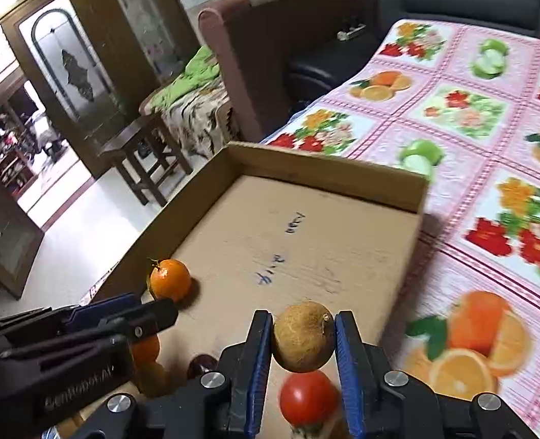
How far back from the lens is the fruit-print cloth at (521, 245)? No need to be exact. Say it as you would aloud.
Seven inches.

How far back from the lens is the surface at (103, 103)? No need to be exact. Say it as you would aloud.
One hundred one inches.

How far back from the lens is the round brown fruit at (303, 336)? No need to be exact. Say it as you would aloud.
Four inches.

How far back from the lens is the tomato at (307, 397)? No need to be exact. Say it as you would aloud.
Six inches.

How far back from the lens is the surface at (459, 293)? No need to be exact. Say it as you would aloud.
Seven inches.

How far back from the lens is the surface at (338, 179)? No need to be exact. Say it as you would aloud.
Ten inches.

